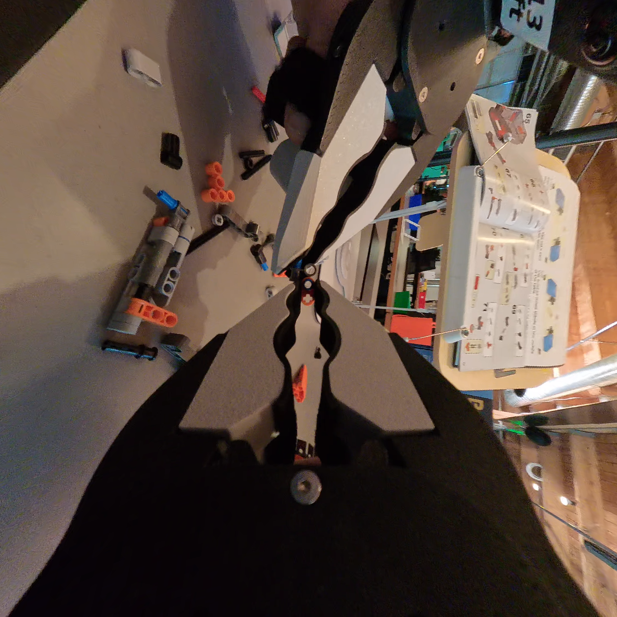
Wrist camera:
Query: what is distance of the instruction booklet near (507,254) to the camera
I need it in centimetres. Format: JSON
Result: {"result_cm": 33.4}
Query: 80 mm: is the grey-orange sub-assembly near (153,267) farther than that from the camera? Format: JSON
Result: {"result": true}
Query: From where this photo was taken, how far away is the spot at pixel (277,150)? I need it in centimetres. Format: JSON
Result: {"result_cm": 15.6}
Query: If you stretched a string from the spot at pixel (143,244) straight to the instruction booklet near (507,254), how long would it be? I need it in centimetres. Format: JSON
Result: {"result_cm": 39.8}
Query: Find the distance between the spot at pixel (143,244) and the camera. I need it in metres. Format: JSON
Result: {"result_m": 0.135}
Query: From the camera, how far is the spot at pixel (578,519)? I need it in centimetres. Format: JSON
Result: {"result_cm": 379.3}
